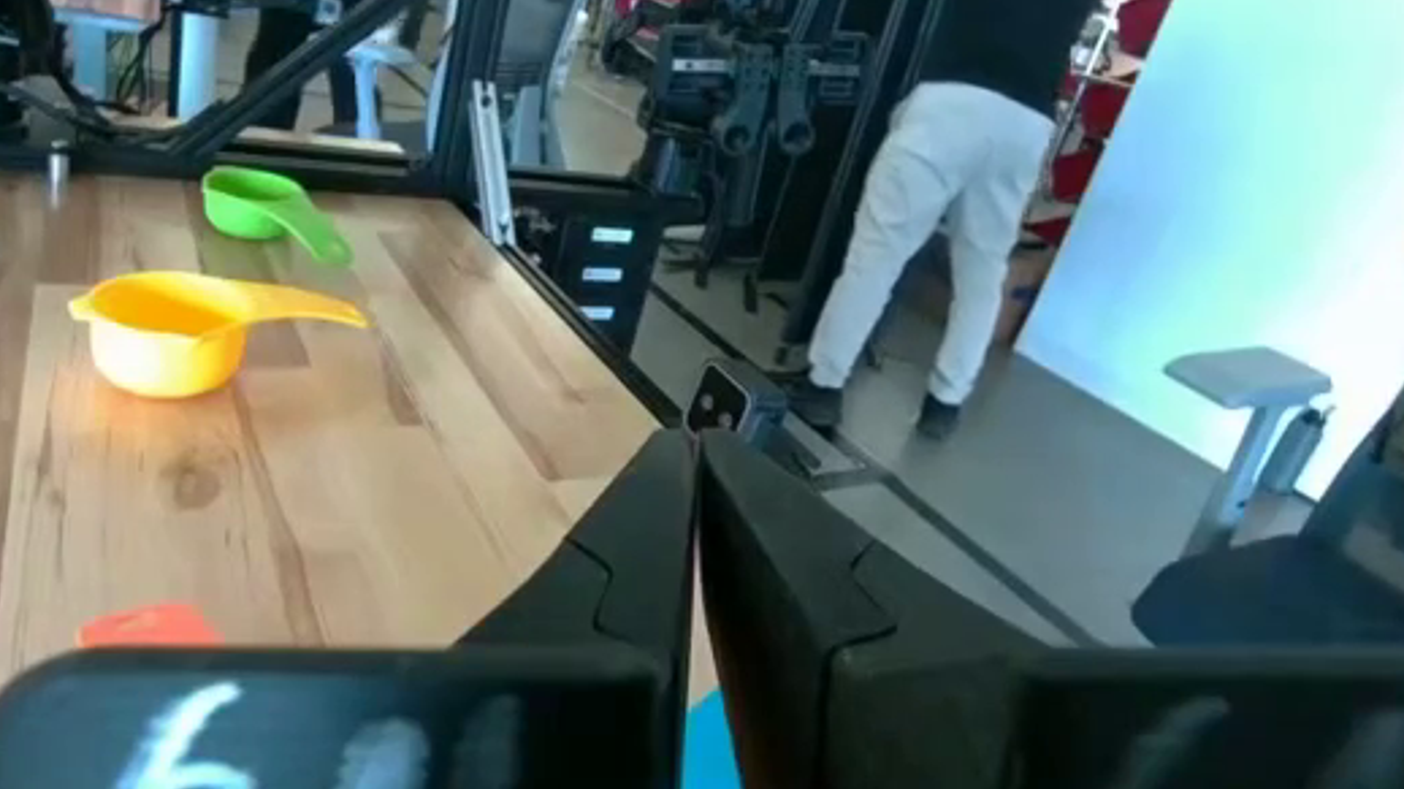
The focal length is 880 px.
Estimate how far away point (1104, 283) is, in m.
3.207
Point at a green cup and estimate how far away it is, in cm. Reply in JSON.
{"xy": [264, 207], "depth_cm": 60.3}
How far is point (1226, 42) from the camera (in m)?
2.826
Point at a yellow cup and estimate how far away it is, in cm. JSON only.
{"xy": [172, 315], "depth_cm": 44.4}
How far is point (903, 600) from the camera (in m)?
0.064
